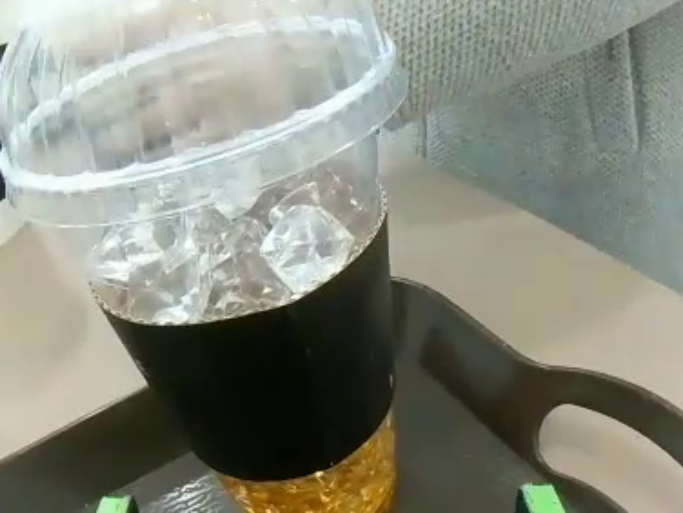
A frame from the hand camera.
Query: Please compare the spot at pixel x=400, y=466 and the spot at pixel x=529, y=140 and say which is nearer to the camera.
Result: Of the spot at pixel x=400, y=466 and the spot at pixel x=529, y=140, nearest the camera position is the spot at pixel x=400, y=466.
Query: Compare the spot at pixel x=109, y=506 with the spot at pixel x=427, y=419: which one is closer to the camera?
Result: Checking the spot at pixel x=109, y=506 against the spot at pixel x=427, y=419, the one with less depth is the spot at pixel x=109, y=506.
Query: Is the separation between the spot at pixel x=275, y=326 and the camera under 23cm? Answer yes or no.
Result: Yes
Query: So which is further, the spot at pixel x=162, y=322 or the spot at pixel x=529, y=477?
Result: When the spot at pixel x=162, y=322 and the spot at pixel x=529, y=477 are compared by camera distance, the farther is the spot at pixel x=529, y=477.
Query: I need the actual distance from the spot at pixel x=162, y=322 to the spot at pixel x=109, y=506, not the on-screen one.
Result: The distance from the spot at pixel x=162, y=322 to the spot at pixel x=109, y=506 is 4.1cm.
